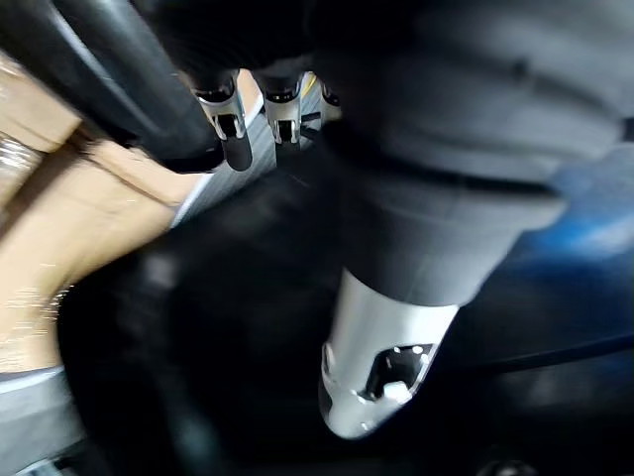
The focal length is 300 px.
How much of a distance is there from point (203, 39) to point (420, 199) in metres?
0.073

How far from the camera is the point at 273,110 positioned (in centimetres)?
15.4

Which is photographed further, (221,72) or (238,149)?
(238,149)

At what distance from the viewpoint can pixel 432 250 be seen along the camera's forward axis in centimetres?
7.1

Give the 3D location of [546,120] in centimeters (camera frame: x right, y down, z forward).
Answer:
(3.8, -2.2, 5.2)

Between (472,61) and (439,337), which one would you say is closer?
(472,61)

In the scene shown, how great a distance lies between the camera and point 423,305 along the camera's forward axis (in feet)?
0.275

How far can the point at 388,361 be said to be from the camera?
0.326 feet

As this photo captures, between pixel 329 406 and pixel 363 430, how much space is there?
0.020 meters

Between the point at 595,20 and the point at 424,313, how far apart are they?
68mm

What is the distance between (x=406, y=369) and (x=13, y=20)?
25.0cm

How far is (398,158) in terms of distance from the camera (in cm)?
6.0

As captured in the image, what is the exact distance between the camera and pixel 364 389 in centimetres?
11.1

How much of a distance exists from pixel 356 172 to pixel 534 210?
3.9cm

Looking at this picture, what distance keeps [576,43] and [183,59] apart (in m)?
0.096

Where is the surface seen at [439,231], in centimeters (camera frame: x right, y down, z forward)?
(2.5, -0.3, 6.7)

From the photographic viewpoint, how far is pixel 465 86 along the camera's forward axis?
0.048 m

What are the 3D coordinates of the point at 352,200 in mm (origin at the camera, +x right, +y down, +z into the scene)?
(7, -11, 74)

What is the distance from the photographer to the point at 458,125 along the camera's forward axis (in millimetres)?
52

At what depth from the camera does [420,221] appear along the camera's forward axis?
66mm

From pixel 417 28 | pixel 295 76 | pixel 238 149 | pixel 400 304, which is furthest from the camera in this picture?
pixel 238 149

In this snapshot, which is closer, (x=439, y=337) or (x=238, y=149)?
(x=439, y=337)

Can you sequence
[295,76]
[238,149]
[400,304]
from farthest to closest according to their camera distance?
1. [238,149]
2. [295,76]
3. [400,304]
